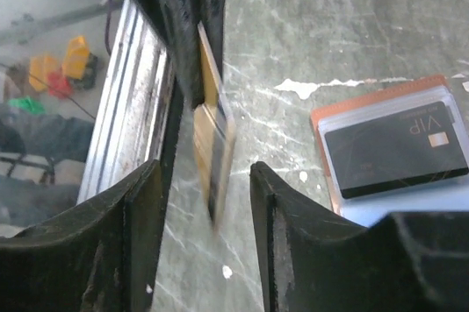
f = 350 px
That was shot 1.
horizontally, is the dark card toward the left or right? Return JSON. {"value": "right"}
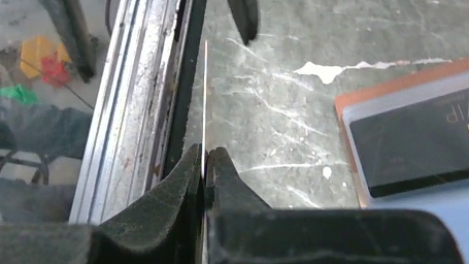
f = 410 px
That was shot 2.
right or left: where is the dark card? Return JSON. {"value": "right"}
